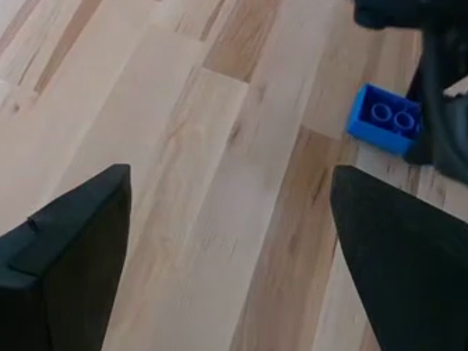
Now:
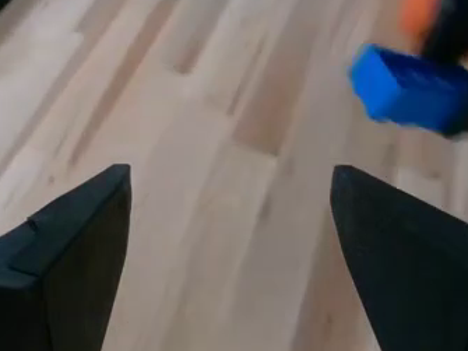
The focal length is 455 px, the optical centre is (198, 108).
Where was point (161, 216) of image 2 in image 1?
[129, 140]
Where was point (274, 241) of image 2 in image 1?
[243, 164]
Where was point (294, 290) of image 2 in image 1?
[261, 210]
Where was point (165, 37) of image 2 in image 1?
out of view
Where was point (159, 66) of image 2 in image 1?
out of view
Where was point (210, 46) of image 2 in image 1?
out of view
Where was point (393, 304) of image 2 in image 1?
on the gripper
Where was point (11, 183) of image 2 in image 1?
out of view
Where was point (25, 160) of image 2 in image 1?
out of view
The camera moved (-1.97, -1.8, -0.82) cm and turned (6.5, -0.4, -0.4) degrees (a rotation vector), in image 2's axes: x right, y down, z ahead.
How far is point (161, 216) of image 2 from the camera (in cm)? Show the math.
Same point in image 1: (129, 140)
Lens distortion: small
Without the rotation = (129, 140) rotated by (-6.5, 0.4, 0.4) degrees = (131, 192)
Shift in x = 131 - 161 = -30 px
Pixels from centre = 131 - 198 = -67 px
Depth = (focal length × move right - pixels from centre × move ahead) / shift = (455 × (-1.97) - (-67) × (-0.82)) / (-30) = (-896.35 - 54.94) / (-30) = -951.29 / (-30) = 31.7 cm
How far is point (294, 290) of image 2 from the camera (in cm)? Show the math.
Same point in image 1: (261, 210)
Lens distortion: small
Without the rotation = (261, 210) rotated by (-6.5, 0.4, 0.4) degrees = (265, 266)
Shift in x = 265 - 294 = -29 px
Pixels from centre = 265 - 198 = 67 px
Depth = (focal length × move right - pixels from centre × move ahead) / shift = (455 × (-1.97) - 67 × (-0.82)) / (-29) = (-896.35 - (-54.94)) / (-29) = -841.41 / (-29) = 29.0 cm
